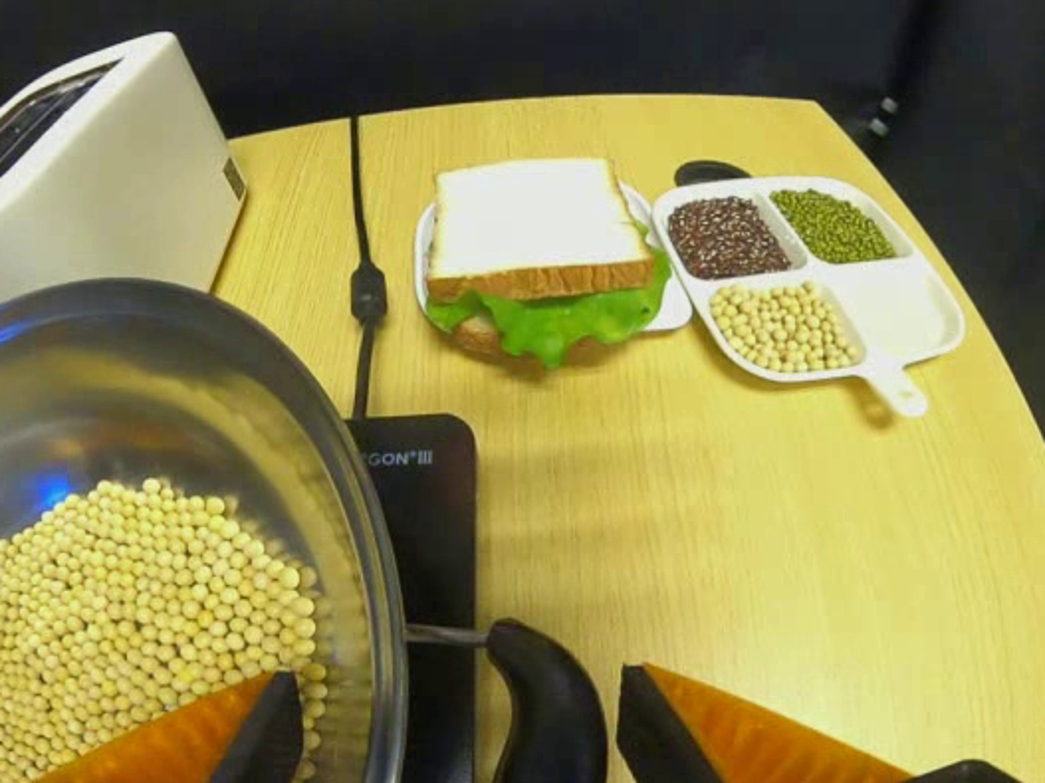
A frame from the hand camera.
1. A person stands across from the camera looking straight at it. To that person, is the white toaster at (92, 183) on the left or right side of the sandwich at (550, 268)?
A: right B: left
A
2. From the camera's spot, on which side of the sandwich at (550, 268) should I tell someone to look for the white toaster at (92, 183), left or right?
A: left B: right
A
